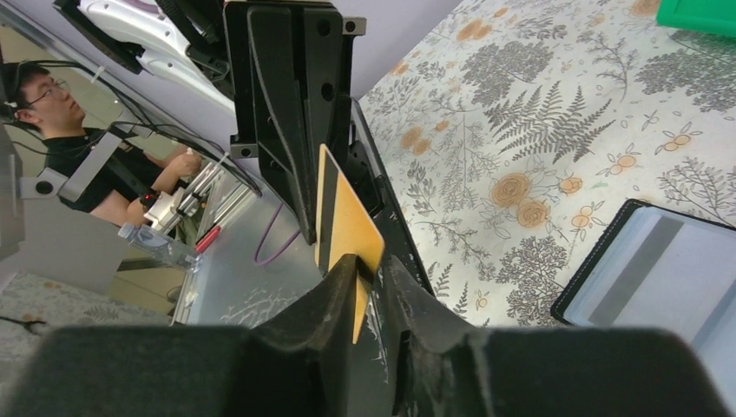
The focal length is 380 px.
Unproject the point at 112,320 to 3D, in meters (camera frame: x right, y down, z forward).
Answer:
(-1.363, 0.563, 1.952)

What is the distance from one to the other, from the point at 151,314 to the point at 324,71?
95.38 inches

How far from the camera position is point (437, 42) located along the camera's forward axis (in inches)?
26.22

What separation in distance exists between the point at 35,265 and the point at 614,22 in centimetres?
245.6

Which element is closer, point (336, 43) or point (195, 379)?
point (195, 379)

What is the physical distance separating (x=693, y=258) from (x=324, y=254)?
0.22m

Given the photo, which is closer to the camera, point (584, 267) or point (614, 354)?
point (614, 354)

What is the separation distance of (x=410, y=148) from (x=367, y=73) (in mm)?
333

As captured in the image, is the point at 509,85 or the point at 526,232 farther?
the point at 509,85

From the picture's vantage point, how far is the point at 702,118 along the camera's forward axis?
10.92 inches

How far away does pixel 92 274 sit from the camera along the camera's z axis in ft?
6.67

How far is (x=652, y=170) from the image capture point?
28.2cm

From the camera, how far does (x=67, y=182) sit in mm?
662

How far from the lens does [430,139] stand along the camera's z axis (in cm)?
50.9

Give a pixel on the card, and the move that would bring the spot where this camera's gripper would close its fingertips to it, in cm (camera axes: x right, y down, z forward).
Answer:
[347,227], offset (-0.9, -1.3, -0.2)

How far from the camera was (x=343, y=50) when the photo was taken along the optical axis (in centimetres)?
23.1

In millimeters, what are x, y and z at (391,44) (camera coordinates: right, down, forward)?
(39, -343, 763)

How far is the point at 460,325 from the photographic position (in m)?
0.08
